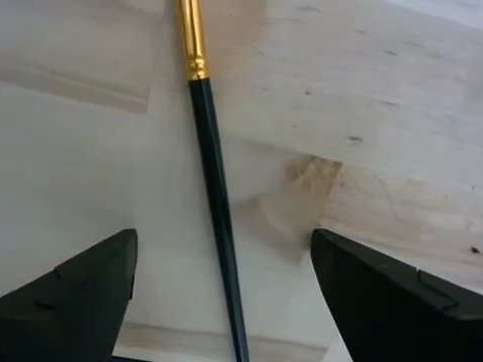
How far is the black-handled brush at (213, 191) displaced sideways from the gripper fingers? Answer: Left: 0.5 cm
